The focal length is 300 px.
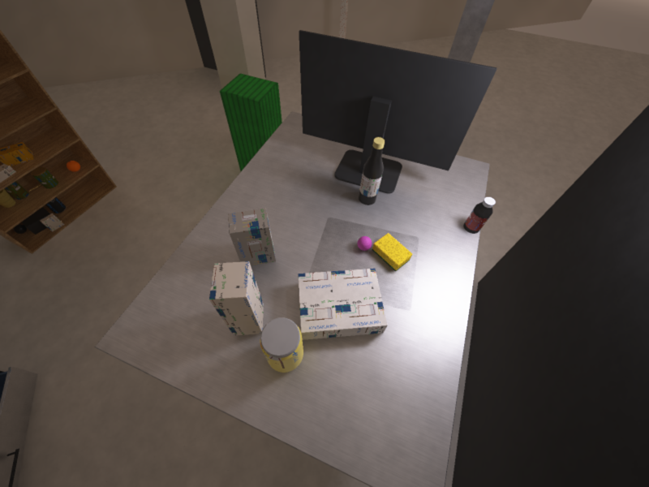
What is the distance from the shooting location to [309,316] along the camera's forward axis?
724 millimetres

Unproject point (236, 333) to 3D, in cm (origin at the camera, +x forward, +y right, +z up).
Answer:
(73.5, -21.4, -21.8)

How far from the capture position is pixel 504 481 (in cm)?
89.6

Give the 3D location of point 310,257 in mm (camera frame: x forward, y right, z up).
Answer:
(884, -42, -42)

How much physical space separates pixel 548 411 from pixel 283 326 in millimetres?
767

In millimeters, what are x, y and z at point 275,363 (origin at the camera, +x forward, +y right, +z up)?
(632, -103, -250)

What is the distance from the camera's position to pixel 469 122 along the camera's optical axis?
2.746 ft

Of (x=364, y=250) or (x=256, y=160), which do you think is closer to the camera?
(x=364, y=250)

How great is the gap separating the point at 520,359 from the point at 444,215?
56.4 cm

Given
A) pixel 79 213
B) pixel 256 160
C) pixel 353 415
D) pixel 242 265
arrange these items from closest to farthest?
pixel 242 265, pixel 353 415, pixel 256 160, pixel 79 213

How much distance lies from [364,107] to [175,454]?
59.15 inches

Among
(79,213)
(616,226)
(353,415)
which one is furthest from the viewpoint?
(79,213)

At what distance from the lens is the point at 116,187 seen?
2.072 meters

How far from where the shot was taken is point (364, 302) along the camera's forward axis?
0.749 metres

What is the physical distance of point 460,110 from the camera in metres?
0.821

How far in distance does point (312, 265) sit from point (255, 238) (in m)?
0.191

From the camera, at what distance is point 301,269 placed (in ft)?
2.822

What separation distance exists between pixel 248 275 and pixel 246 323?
5.64 inches

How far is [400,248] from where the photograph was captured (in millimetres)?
869

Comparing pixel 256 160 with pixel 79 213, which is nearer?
pixel 256 160

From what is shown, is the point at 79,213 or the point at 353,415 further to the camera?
the point at 79,213

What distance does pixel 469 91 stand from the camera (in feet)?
2.545

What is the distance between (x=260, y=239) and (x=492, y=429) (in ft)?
3.412
